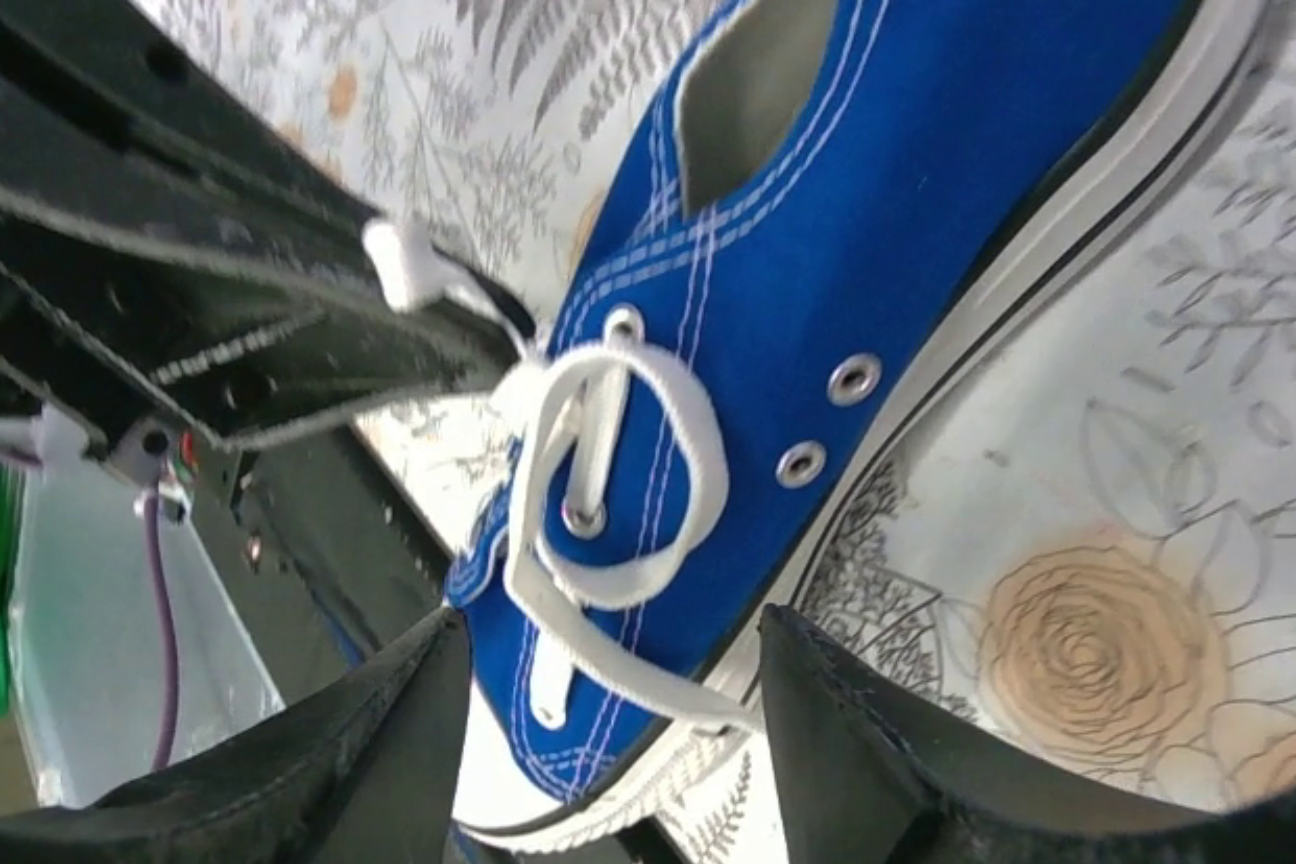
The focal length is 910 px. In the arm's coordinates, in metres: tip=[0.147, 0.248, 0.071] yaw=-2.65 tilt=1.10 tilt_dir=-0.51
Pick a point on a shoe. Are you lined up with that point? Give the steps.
Shoe: at (900, 155)
Spot straight below the gripper: (689, 610)
Offset right in the picture ≈ 0.045 m
Offset up in the picture ≈ 0.067 m
Picture right, in the arm's axes = (cos(yaw), sin(yaw)) = (cos(-2.65), sin(-2.65)) = (-0.882, -0.472)
Picture up, in the arm's axes = (-sin(yaw), cos(yaw)) = (0.472, -0.882)
Move = offset right × picture right + offset up × picture up = 0.045 × (-0.882, -0.472) + 0.067 × (0.472, -0.882) = (-0.008, -0.080) m
Goal = tip + move = (0.147, 0.248) + (-0.008, -0.080) = (0.139, 0.168) m
Distance to move = √((-0.008)² + (-0.080)²) = 0.080 m
Lined up (within 0.02 m)? 0.080 ≥ 0.02, so no
